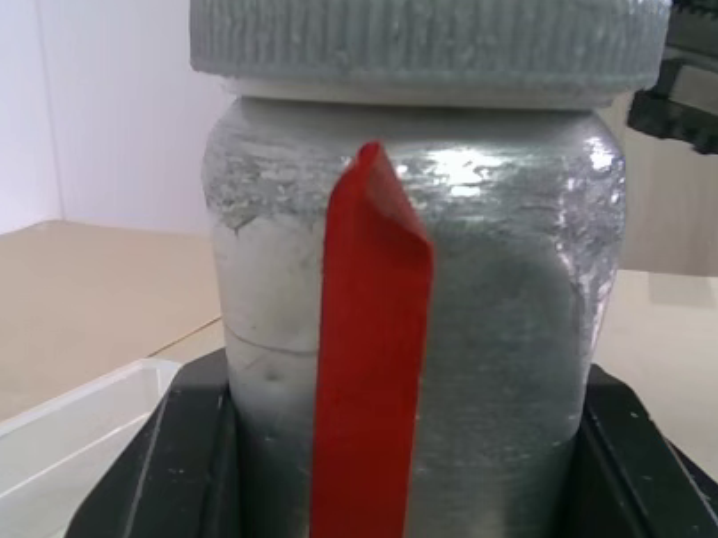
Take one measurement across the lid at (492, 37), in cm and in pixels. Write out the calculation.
Real size ≈ 4.3 cm
Edges: (190, 30), (663, 41)
Size in pixels = sqrt((663 - 190)^2 + (41 - 30)^2) = 473 px
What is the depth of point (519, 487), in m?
0.069
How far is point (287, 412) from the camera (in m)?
0.069
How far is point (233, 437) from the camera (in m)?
0.074
